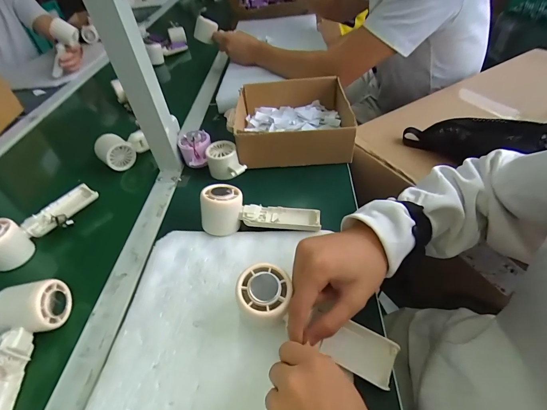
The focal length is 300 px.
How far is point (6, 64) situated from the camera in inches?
41.01

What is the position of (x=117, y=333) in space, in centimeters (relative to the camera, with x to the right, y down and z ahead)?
(-17.3, 14.3, 33.7)

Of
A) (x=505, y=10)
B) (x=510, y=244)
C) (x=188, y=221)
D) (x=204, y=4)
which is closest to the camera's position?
(x=510, y=244)

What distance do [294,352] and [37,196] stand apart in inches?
32.84

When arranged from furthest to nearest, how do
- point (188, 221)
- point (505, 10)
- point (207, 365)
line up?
1. point (505, 10)
2. point (188, 221)
3. point (207, 365)

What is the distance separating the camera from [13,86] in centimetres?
106.7

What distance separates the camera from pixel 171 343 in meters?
0.324

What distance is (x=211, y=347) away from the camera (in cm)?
31.6

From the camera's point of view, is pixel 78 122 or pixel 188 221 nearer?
pixel 188 221

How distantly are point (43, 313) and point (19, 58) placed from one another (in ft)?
3.741

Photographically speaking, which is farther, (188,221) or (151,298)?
(188,221)

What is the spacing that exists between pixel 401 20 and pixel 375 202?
1.488 ft

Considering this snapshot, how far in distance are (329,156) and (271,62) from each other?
35.6 centimetres

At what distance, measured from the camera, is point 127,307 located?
365 mm

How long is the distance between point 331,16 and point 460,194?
0.968 meters

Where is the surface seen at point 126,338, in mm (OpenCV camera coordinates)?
(-160, 145, 329)

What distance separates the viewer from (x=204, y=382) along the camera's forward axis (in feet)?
0.955

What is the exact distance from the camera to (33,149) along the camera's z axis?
31.41 inches

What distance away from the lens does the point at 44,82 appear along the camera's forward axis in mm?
878

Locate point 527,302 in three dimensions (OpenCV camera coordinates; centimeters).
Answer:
(26.3, 10.1, 31.3)

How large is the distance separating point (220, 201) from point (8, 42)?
117.2cm

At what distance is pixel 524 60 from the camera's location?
74.1 cm

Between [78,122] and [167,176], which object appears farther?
[78,122]
